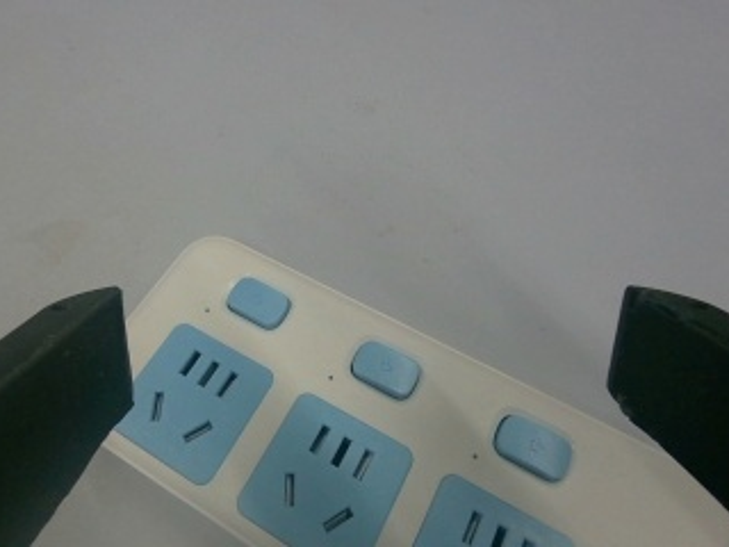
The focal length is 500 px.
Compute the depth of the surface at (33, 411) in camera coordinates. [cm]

6.2 centimetres

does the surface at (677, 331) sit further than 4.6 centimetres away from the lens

yes

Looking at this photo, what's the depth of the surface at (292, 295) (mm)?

147 millimetres

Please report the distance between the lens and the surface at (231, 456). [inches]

4.9 inches

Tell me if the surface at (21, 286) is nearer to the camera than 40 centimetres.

yes

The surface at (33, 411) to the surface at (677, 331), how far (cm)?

9.5 centimetres

